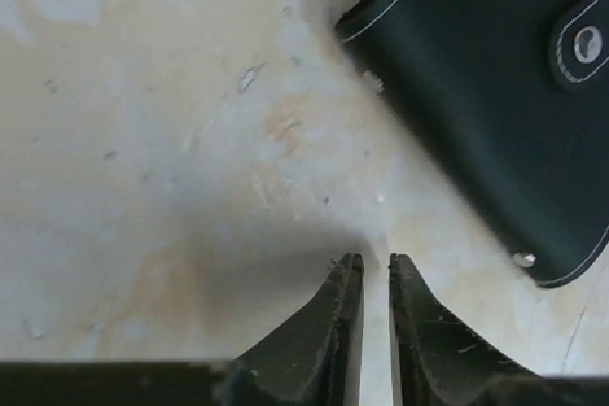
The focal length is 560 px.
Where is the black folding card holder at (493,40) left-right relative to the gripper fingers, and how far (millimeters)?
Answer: right by 31 mm
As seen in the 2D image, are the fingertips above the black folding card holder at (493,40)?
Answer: no
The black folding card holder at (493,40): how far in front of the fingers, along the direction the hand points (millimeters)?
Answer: approx. 45 mm
